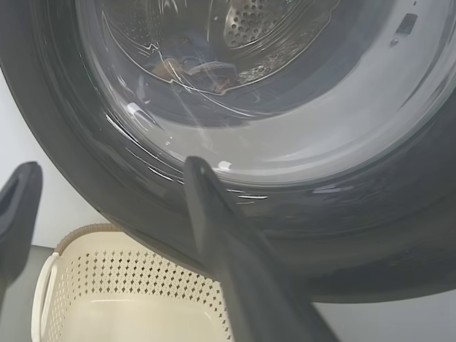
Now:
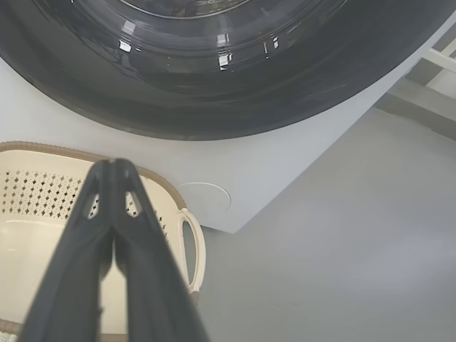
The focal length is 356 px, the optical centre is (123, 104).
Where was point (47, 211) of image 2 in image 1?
[127, 287]
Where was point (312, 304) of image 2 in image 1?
out of view
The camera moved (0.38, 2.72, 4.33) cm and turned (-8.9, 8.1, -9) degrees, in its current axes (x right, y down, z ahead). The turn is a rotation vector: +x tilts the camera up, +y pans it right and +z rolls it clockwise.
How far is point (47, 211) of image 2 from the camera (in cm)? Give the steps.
Match in image 1: (127, 287)
Lens distortion: small
With the camera's turn undone = (127, 287) rotated by (8.9, -8.1, 9) degrees = (55, 218)
Shift in x = 55 - 47 = 8 px, too small to triangulate
Estimated depth ~ 51.6 cm
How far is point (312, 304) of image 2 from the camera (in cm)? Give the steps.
Match in image 1: out of view, so can't triangulate
Estimated depth ~ 55.1 cm
